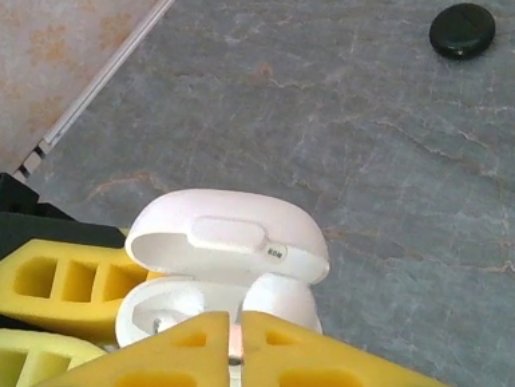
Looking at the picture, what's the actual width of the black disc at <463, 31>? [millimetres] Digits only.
49
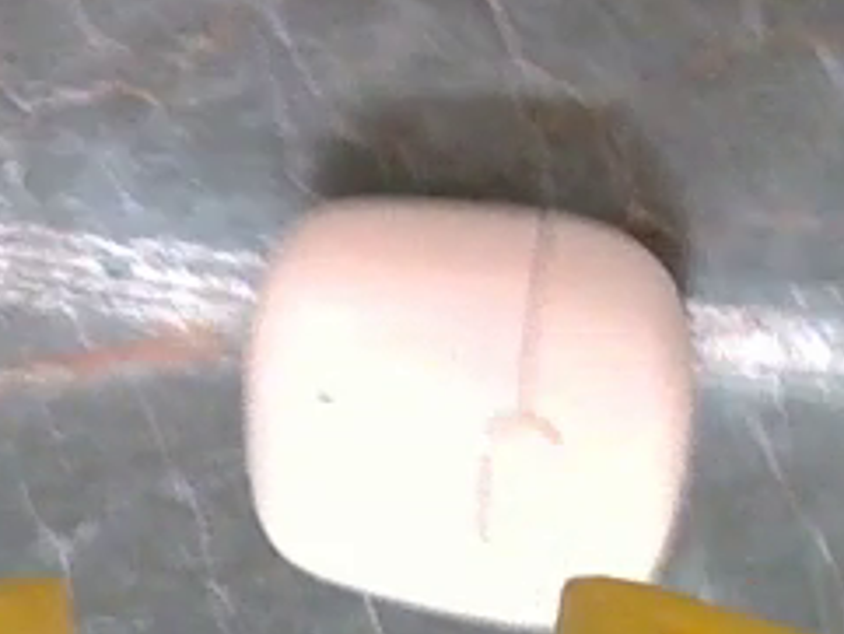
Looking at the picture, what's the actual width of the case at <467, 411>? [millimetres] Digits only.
44
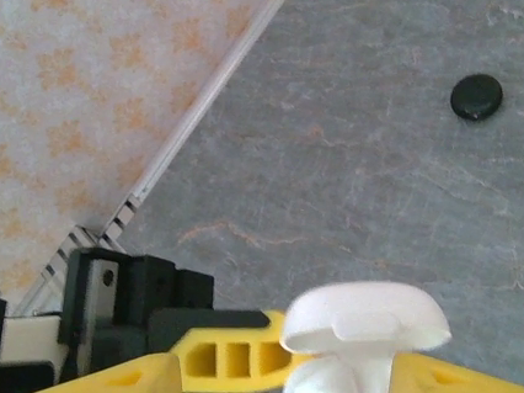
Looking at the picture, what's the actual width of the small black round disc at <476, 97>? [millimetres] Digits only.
48
